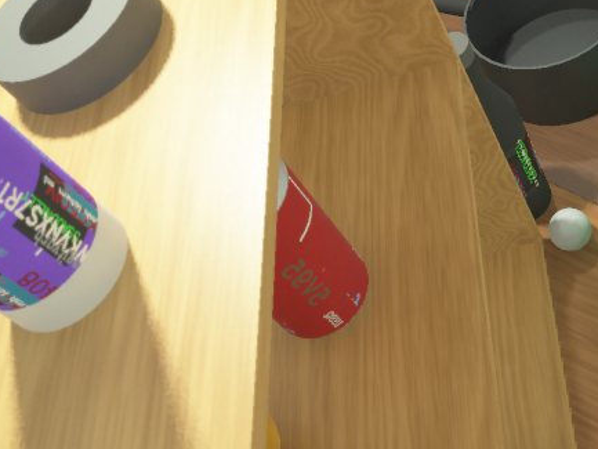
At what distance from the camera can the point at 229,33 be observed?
0.32 metres

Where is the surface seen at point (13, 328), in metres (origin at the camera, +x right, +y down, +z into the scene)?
(-0.086, 0.031, 0.286)

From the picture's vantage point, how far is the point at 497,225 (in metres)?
0.81

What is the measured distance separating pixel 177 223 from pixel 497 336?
1.886ft

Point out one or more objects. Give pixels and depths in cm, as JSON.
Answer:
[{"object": "ball", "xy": [569, 230], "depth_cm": 79.0}]

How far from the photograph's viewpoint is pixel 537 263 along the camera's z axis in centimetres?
82.0

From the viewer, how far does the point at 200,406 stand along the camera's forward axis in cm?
23.8

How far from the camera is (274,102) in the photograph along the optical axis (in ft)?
0.96

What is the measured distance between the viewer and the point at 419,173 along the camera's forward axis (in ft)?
1.95

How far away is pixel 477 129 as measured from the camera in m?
0.70

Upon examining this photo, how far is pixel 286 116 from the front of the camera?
680 mm

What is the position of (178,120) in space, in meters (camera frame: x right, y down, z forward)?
(-0.040, -0.035, 0.304)
